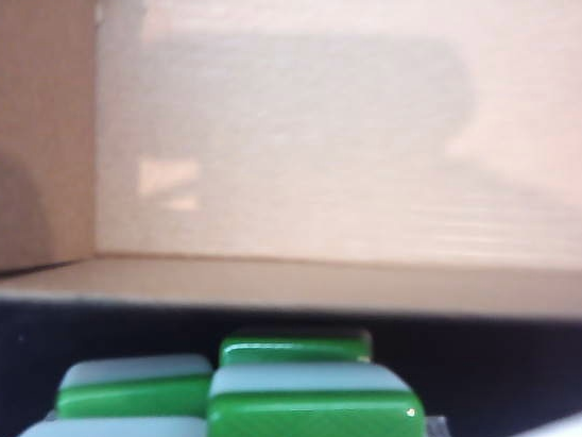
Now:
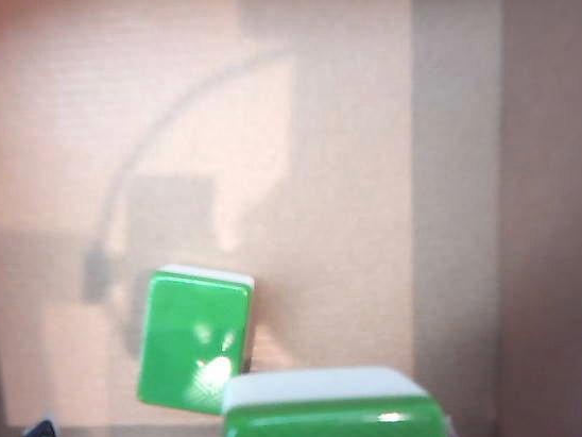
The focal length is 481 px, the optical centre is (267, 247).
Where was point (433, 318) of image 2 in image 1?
out of view
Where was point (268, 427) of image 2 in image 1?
moved
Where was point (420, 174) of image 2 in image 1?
out of view
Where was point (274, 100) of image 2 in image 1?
out of view
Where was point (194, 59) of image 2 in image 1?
out of view
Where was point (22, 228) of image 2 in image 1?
out of view
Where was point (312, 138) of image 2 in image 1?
out of view
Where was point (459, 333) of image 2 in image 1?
out of view
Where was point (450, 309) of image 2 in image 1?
out of view
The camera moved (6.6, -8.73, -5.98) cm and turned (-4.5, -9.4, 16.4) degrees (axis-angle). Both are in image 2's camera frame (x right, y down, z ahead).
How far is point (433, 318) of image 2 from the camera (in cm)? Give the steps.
In image 1: out of view, so can't triangulate
Depth ≈ 16.9 cm
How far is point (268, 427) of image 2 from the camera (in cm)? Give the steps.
In image 1: it moved, so can't triangulate
Depth ≈ 6.7 cm
